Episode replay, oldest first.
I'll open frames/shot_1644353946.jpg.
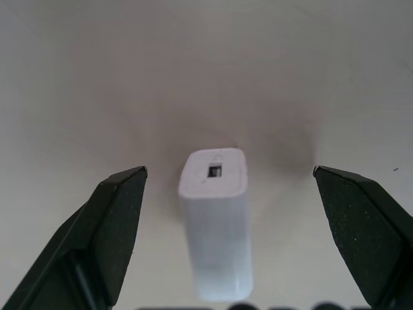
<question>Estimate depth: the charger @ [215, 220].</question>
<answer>3 inches</answer>
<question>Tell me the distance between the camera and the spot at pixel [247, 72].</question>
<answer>4 inches</answer>
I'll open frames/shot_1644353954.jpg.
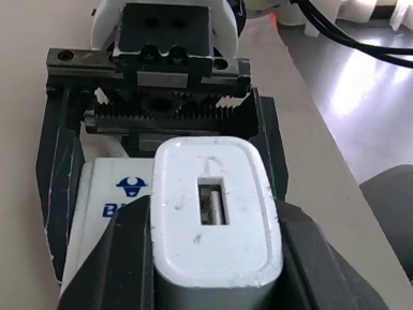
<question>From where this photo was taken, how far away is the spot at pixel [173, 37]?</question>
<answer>6 inches</answer>
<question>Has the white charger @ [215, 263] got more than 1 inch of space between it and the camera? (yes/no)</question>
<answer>yes</answer>
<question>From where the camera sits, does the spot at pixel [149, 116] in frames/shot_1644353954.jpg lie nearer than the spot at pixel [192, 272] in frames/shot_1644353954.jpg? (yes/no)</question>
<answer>no</answer>
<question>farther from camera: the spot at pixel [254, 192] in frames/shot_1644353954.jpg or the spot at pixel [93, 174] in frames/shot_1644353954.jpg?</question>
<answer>the spot at pixel [93, 174] in frames/shot_1644353954.jpg</answer>
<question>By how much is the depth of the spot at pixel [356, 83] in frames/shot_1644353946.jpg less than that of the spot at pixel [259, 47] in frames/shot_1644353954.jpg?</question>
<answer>8 inches</answer>
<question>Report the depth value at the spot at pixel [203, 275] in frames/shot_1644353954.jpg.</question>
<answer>3 inches</answer>
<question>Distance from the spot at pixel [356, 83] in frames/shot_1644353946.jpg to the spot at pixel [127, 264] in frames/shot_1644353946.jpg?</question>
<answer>4 inches</answer>
